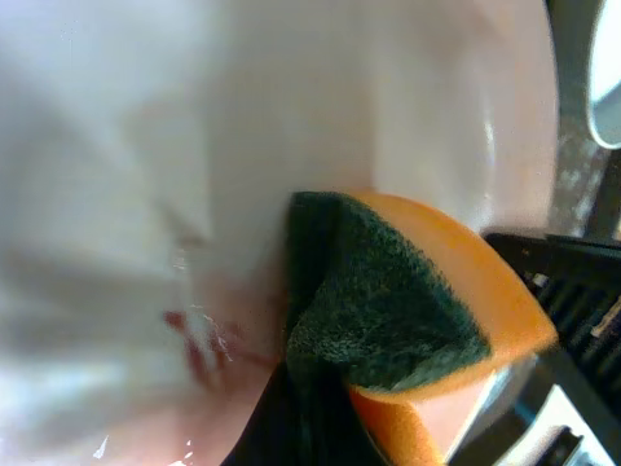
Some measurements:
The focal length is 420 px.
**Question:** Camera distance of the spot at column 158, row 48? Give it in cm. Digits only.
**Answer:** 6.7

**Question:** Please tell me the depth of the spot at column 405, row 166 as seen from the camera. Give it in cm. Digits only.
**Answer:** 11.4

**Question:** How far does the spot at column 330, row 20 sit from the spot at column 603, row 194? Give it in cm. Digits only.
**Answer:** 24.2

**Question:** Of the spot at column 603, row 194 and the spot at column 61, row 212, which sits deeper in the scene?
**Answer:** spot at column 603, row 194

